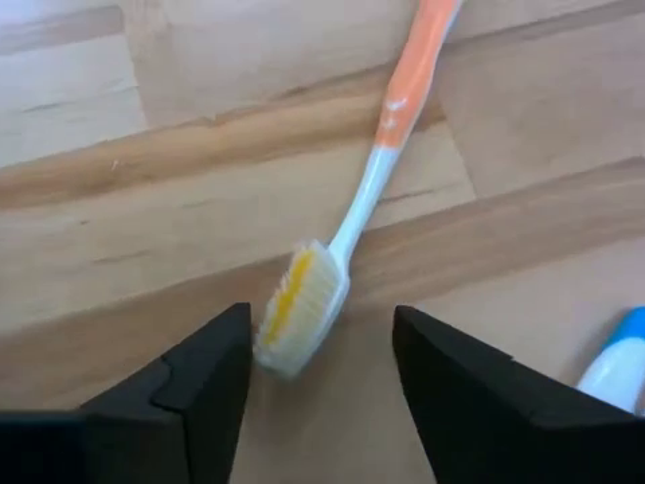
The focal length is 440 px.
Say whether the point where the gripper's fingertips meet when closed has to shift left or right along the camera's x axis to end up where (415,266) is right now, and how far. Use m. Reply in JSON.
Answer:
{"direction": "right", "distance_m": 0.020}

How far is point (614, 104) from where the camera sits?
0.352 ft

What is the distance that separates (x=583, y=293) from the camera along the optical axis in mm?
98

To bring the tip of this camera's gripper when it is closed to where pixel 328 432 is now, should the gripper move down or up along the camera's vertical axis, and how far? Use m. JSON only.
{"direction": "down", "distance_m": 0.019}

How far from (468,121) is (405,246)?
0.033 meters

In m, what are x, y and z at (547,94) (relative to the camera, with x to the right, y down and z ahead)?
(0.052, -0.034, 0.106)

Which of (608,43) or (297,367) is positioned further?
(608,43)

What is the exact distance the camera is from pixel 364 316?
0.307ft

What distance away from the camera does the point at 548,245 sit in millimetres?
100

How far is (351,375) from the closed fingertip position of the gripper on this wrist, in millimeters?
21

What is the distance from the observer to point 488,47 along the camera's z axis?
0.106 m

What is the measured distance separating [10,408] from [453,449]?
0.092 m

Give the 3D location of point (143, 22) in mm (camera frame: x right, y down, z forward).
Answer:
(-44, -54, 104)

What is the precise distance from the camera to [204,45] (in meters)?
0.102

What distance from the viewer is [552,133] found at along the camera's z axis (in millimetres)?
105

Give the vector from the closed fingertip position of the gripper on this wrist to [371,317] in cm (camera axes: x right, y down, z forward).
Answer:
(1.0, -0.4, -1.6)

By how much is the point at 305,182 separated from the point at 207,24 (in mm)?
47

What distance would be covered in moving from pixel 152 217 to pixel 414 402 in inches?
2.76

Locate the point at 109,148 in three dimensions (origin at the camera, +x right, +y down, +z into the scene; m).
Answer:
(-0.050, -0.022, 0.098)

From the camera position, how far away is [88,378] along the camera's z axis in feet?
0.297

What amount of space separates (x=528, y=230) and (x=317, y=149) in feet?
0.164

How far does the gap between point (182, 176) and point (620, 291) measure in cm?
9.9

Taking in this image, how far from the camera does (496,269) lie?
0.321 feet
